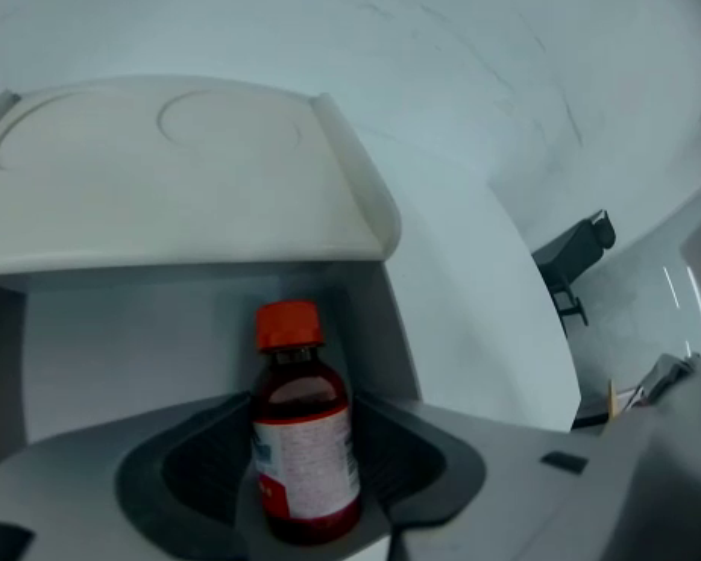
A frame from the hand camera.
Give the depth of the small bottle at pixel column 308, row 467 relative to the camera. Report lengths in inches. A rough figure will do. Number only. 3
Estimate the camera's range to the spot at pixel column 357, row 243. Report lengths in inches. A rough figure will do. Number only. 4
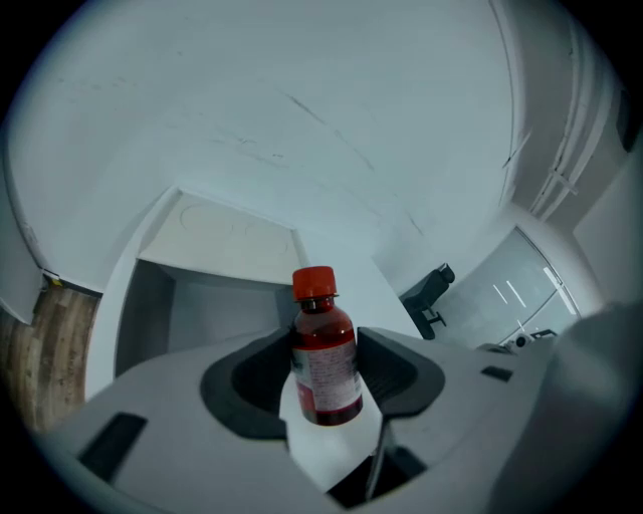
Give the depth of the bottle at pixel column 327, row 366 relative to the camera. Report lengths in inches. A rough figure will do. Number only. 3
Estimate the camera's range to the spot at pixel column 435, row 306. Report lengths in inches. A rough figure will do. Number only. 73
